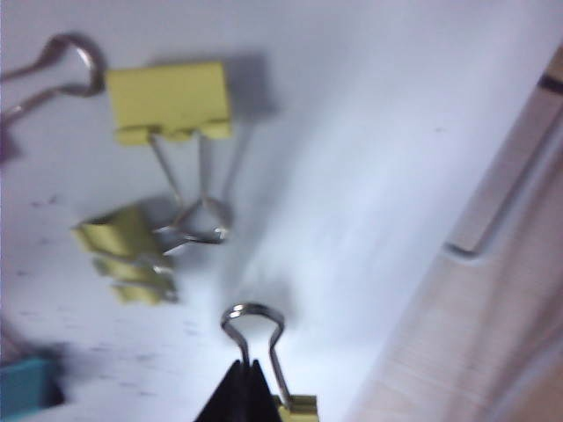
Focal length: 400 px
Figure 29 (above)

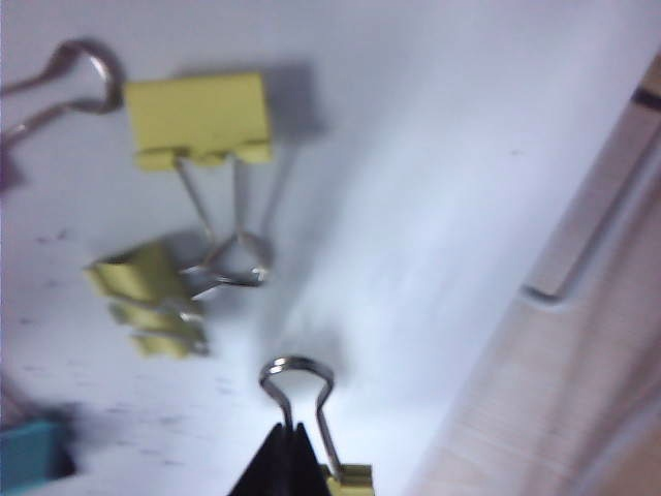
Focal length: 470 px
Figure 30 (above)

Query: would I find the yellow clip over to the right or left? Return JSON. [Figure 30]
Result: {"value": "left"}
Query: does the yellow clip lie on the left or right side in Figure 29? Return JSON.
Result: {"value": "left"}
